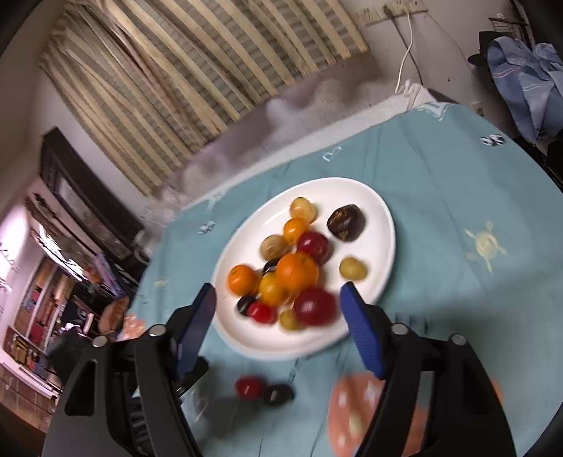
* **farther from lens, the red fruit located at [249, 386] or the striped curtain located at [211, 67]:** striped curtain
* **farther from lens, the dark fruit located at [279, 393] or the white plate located at [387, 218]:** white plate
* **farther from lens, point [202, 174] or point [346, 127]:** point [202, 174]
* **farther from lens, point [138, 267] or point [375, 145]:** point [138, 267]
* **farther from lens, point [102, 150] or point [290, 231]:** point [102, 150]
* **depth at point [136, 194] (cm):** 134.5
* **straight-line distance the red fruit located at [249, 386] to the dark fruit located at [279, 393] (cm):** 3.5
